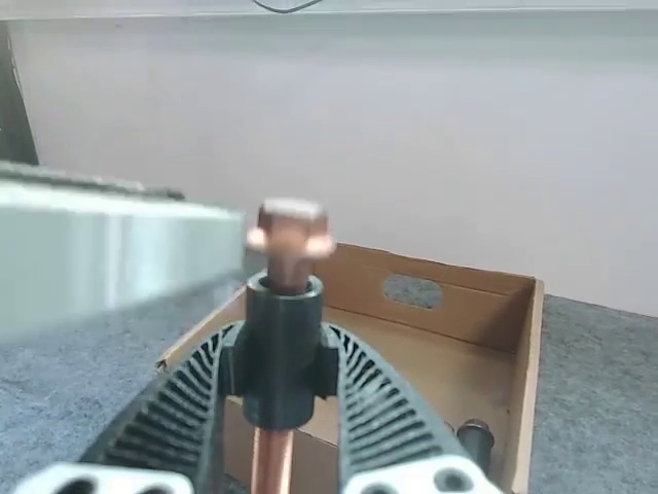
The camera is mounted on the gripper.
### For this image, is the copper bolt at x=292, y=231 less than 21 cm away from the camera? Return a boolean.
True

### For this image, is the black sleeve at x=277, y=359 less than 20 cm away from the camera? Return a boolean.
True

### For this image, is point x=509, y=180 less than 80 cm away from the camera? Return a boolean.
True

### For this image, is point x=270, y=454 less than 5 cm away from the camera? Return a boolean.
False

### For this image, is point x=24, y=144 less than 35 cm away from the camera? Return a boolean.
False

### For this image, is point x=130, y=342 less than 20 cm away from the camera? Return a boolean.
False

